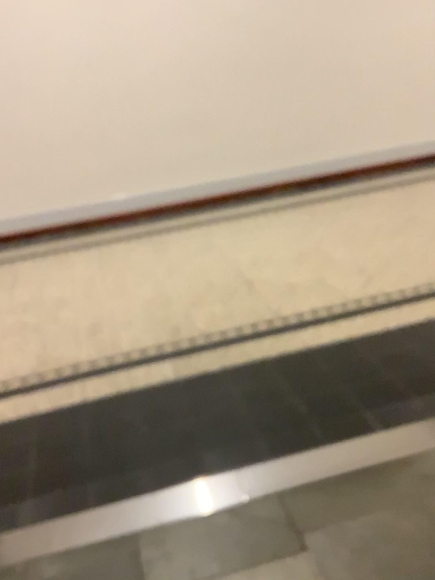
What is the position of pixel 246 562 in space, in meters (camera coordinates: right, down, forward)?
(0.08, 0.75, 1.81)

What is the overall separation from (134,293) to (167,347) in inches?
34.8

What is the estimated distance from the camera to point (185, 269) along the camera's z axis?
430cm

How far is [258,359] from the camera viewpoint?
294cm

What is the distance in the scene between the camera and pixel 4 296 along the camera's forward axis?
14.2 ft

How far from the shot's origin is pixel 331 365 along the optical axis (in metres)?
2.78

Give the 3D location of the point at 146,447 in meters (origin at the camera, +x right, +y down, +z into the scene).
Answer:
(-0.26, 0.58, 2.40)

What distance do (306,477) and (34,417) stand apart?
4.03 feet

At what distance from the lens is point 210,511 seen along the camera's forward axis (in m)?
2.01

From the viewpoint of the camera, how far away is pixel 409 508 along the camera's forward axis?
1887 millimetres

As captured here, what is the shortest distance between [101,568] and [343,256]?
8.77 ft

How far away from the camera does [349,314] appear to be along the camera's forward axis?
3.26 metres

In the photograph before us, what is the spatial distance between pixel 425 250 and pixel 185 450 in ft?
7.46

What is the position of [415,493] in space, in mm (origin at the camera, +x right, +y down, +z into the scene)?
(594, 608, 1945)

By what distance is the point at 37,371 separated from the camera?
3140 mm

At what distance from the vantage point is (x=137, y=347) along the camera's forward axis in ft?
10.6

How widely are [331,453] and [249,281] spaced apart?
1845 millimetres
